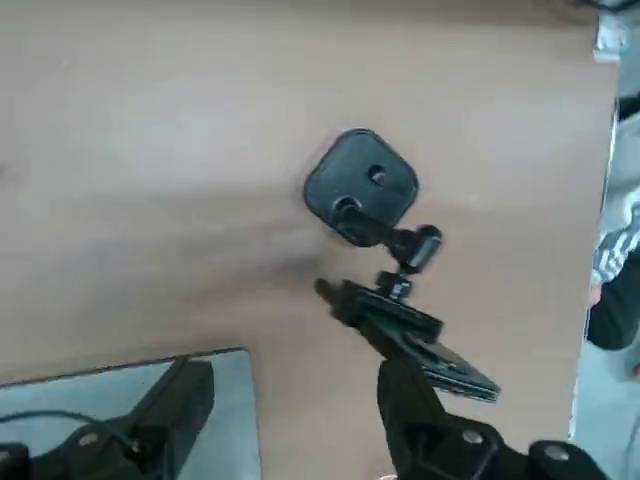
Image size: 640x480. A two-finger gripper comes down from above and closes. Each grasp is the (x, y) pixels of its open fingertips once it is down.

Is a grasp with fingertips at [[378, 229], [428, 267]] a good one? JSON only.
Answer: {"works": true}

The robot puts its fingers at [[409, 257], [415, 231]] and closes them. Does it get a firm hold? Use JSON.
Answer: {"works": false, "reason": "too_narrow"}

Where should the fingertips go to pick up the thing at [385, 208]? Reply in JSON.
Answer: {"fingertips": [[405, 286], [423, 202]]}

